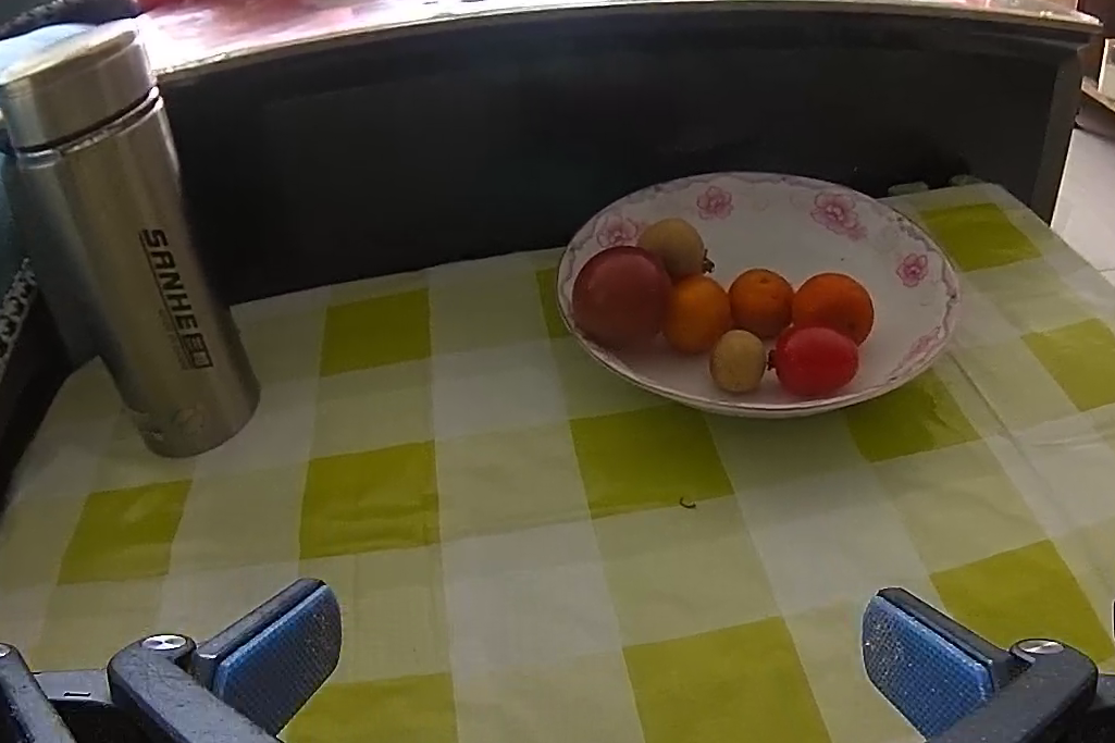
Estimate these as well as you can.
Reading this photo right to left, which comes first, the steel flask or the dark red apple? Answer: the dark red apple
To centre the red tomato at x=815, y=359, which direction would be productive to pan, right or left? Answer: right
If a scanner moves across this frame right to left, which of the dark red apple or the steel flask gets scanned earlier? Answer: the dark red apple
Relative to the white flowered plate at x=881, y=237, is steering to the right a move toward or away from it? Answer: toward
